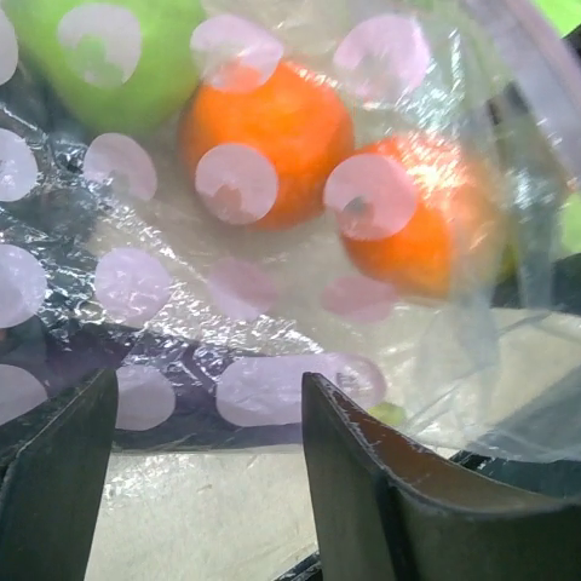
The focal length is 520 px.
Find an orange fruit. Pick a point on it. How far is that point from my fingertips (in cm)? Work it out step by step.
Where the fingertips would meet: at (208, 379), depth ≈ 14.8 cm
Orange fruit: at (410, 194), depth ≈ 16.3 cm
Forward = object depth − fingertip depth = 16.3 − 14.8 = 1.5 cm
Right of the fingertips ≈ 6.3 cm
Down from the fingertips ≈ -5.5 cm
Straight-line distance = √(forward² + right² + down²) = √(1.5² + 6.3² + (-5.5)²) = 8.5 cm
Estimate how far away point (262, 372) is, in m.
0.18
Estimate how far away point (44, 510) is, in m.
0.09
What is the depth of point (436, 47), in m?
0.16
